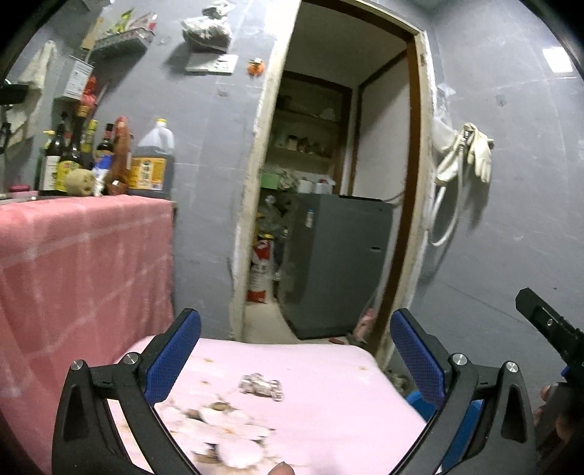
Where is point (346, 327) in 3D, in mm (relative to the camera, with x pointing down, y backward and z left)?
(513, -1327, -339)

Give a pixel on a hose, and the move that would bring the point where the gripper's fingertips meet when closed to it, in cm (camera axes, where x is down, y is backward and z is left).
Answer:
(460, 171), offset (-32.8, -53.4, -66.1)

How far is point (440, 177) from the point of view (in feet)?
2.29

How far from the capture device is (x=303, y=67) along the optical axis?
63.56 inches

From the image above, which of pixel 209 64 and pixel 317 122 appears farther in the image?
pixel 317 122

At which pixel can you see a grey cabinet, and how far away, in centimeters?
(336, 263), 120.3 centimeters

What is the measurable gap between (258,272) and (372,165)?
47.26 inches

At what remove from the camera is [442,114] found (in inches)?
28.56

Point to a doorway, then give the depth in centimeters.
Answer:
(329, 205), 112.5 centimeters

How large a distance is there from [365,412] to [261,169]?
0.71 m

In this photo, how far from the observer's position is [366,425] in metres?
0.22

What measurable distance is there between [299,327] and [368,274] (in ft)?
1.70

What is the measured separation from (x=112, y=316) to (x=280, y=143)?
76.55 inches

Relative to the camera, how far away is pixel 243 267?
0.73m

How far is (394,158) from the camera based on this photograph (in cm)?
129.3

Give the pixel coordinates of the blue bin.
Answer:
[420, 402]

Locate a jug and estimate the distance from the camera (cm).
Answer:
(152, 161), 51.0 cm

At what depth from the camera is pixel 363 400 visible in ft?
0.90

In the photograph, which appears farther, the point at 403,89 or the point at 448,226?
the point at 403,89

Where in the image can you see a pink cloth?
(80, 256)

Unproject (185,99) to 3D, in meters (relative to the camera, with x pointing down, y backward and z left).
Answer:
(-0.481, -0.558, 0.354)

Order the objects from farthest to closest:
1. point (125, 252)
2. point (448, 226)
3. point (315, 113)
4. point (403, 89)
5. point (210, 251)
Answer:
point (315, 113)
point (403, 89)
point (448, 226)
point (210, 251)
point (125, 252)

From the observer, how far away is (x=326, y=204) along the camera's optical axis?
44.04 inches
